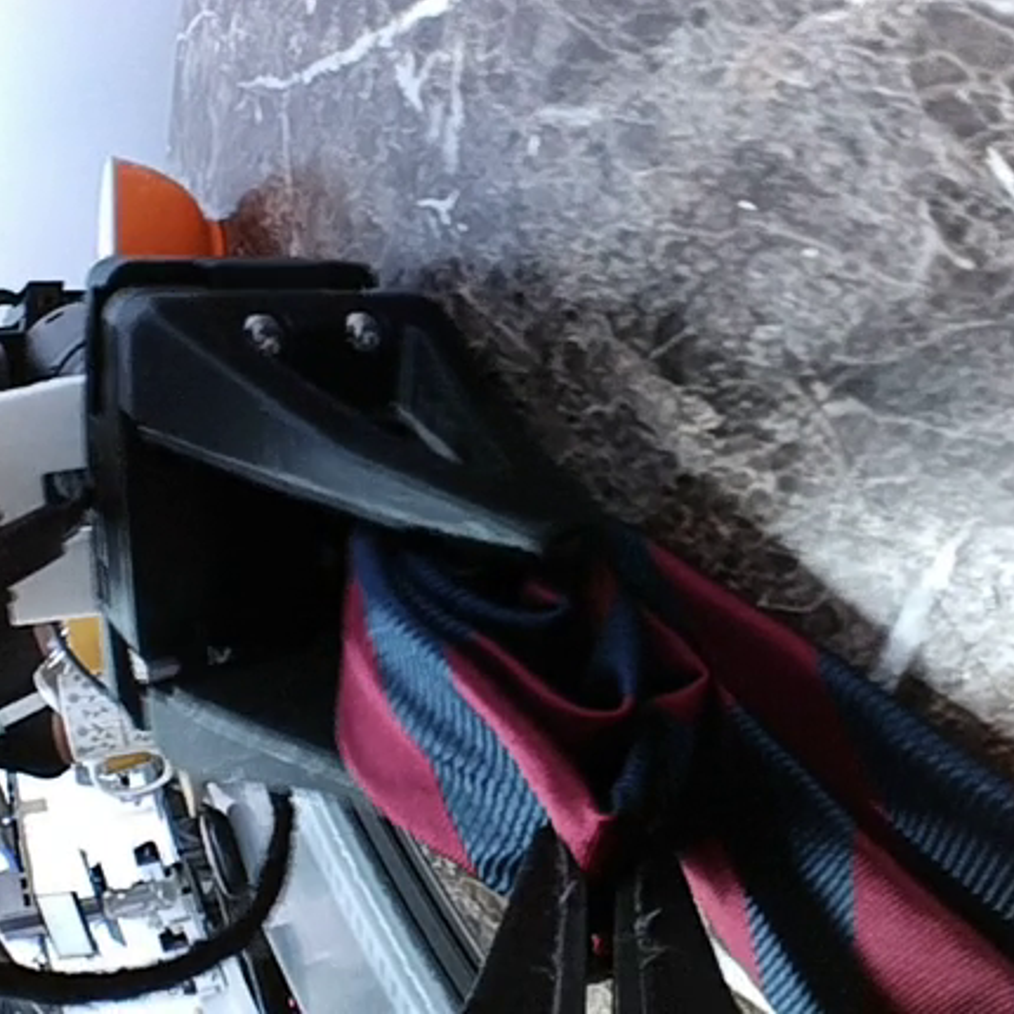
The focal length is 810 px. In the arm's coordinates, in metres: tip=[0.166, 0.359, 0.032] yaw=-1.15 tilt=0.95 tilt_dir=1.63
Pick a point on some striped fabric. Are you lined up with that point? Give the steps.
Striped fabric: pixel (626, 708)
Where the gripper would land if it went straight down: (729, 796)
Gap right in the picture ≈ 0.004 m
Gap up in the picture ≈ 0.023 m
Picture right, in the arm's axes = (cos(yaw), sin(yaw)) = (cos(-1.15), sin(-1.15)) = (0.408, -0.913)
Picture up, in the arm's axes = (-sin(yaw), cos(yaw)) = (0.913, 0.408)
Move = gap right * picture right + gap up * picture up = 0.004 * (0.408, -0.913) + 0.023 * (0.913, 0.408) = (0.023, 0.006) m
Target = tip + move = (0.166, 0.359) + (0.023, 0.006) = (0.189, 0.365) m
Length of the move = sqrt(0.023^2 + 0.006^2) = 0.024 m
Lined up (within 0.02 m)? 0.024 >= 0.02, so no
